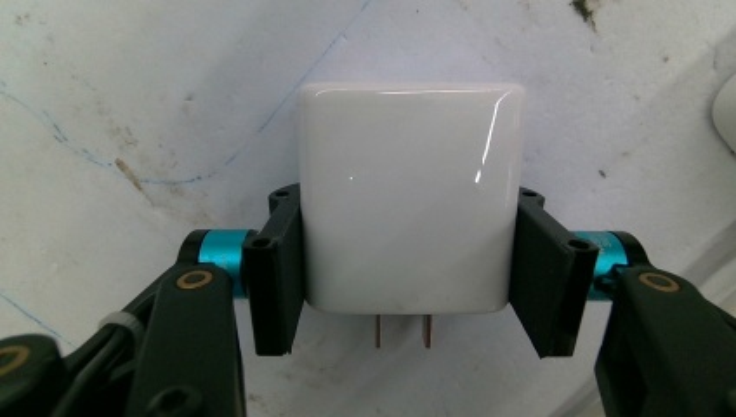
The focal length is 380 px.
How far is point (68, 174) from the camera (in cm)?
10.3
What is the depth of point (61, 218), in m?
0.106
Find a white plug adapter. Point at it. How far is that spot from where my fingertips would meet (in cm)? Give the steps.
Where the fingertips would meet: pixel (400, 233), depth ≈ 11.4 cm
White plug adapter: pixel (410, 146), depth ≈ 7.4 cm
Ahead = object depth - fingertip depth = 7.4 - 11.4 = -4.0 cm
Right of the fingertips ≈ -0.1 cm
Down from the fingertips ≈ -1.9 cm
Distance = √(ahead² + right² + down²) = √((-4.0)² + (-0.1)² + (-1.9)²) = 4.4 cm
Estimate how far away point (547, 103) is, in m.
0.098
